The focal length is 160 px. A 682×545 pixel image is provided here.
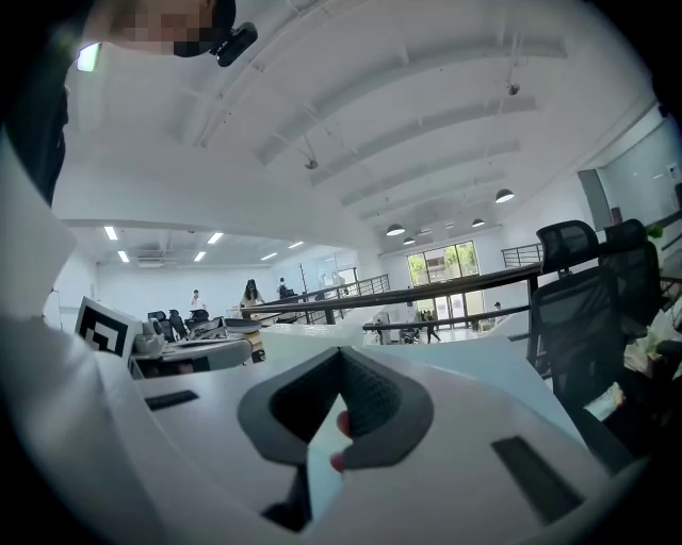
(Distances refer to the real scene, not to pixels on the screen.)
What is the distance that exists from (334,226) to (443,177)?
3.71 metres

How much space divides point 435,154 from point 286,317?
5.47m

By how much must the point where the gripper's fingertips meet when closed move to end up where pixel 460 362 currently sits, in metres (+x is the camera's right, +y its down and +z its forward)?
(0.496, 0.330, 0.393)

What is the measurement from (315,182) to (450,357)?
4188mm

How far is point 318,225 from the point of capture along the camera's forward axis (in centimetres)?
391.7

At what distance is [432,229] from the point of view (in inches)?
236.51

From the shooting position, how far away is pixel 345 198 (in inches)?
193.70

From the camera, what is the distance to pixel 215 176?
183.3cm

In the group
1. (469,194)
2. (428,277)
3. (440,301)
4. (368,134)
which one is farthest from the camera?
(440,301)

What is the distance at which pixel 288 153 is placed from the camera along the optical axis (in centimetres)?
263.8

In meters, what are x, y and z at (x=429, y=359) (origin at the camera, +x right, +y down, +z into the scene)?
(0.401, 0.408, 0.600)

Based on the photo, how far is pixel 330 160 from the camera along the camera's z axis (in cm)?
315.2

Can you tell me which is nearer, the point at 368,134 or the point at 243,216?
the point at 243,216

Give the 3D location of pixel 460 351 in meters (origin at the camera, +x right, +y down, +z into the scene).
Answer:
(0.544, 0.379, 0.569)

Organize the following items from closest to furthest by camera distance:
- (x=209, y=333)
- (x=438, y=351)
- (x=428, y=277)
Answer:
(x=438, y=351)
(x=209, y=333)
(x=428, y=277)

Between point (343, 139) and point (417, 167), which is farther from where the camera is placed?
point (417, 167)

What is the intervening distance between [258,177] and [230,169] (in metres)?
0.56

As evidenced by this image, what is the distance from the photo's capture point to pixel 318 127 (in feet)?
7.02

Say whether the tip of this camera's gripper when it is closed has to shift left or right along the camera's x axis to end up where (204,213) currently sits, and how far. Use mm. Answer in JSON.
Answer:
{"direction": "left", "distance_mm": 1772}

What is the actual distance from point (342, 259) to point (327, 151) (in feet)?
11.92

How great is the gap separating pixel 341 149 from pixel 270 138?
1434 millimetres

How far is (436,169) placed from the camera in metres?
3.55

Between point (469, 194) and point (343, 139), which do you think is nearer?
point (343, 139)

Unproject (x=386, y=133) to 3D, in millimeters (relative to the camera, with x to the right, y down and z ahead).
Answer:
(943, -2724, 2616)

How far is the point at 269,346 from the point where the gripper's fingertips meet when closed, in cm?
30.0

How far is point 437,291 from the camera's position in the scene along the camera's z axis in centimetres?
86.9

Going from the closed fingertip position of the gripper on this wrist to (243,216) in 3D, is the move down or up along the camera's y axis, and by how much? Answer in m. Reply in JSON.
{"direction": "up", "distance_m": 0.852}
